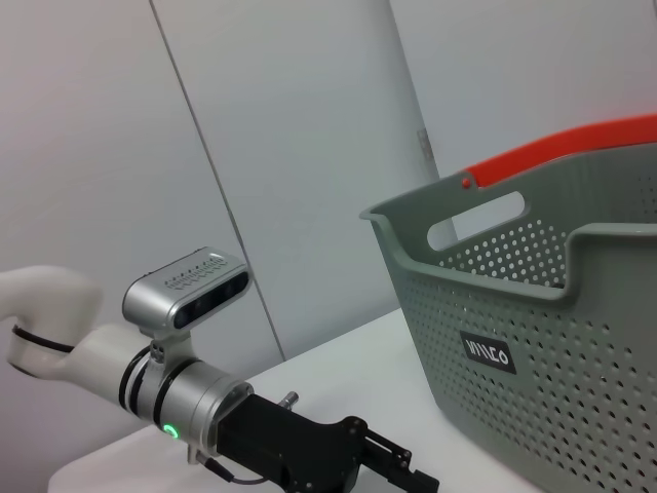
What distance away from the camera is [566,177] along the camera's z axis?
0.615 m

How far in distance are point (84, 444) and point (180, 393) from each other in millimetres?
420

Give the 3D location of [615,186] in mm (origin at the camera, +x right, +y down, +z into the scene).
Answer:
(264, -59, 591)

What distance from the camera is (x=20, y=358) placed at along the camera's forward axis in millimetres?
510

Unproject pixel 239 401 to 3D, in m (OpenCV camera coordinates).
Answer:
(-0.073, 0.116, 0.476)

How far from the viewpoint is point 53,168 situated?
30.15 inches

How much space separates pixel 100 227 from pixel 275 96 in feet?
0.942

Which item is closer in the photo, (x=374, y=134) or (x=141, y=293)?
(x=141, y=293)

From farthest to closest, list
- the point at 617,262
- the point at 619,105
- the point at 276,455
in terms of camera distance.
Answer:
the point at 619,105
the point at 276,455
the point at 617,262

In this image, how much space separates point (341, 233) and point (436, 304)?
18.13 inches

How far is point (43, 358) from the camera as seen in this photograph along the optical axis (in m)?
0.507

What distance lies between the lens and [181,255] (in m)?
0.833

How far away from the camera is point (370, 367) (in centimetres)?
72.0

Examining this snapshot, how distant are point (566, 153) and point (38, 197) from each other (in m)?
0.607

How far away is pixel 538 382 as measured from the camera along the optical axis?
14.52 inches

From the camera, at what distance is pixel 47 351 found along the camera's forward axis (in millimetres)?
508

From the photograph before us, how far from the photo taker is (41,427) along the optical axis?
78.9 cm

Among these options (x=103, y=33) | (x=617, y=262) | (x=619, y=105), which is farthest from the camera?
(x=103, y=33)

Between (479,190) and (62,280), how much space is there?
385 mm

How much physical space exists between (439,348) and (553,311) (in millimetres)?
169

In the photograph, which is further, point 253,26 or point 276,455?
point 253,26

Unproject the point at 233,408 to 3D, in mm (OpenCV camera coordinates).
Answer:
(-76, 120, 469)

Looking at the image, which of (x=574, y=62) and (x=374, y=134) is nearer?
(x=574, y=62)
